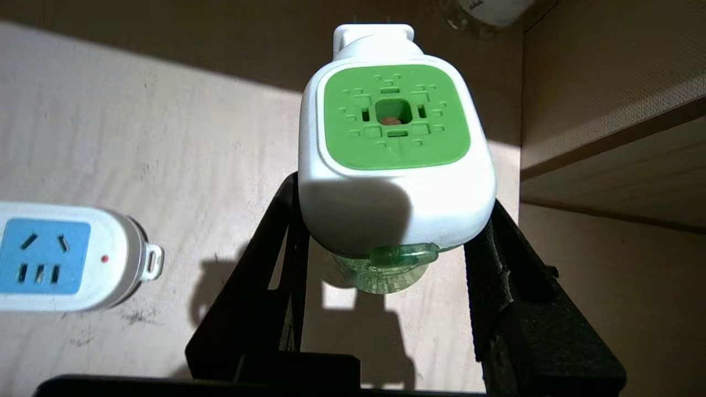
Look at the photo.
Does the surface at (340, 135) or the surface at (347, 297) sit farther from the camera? The surface at (347, 297).
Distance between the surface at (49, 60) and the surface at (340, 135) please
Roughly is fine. 235 millimetres.
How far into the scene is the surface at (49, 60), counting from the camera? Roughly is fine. 217 millimetres.
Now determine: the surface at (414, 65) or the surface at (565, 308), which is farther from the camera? The surface at (414, 65).
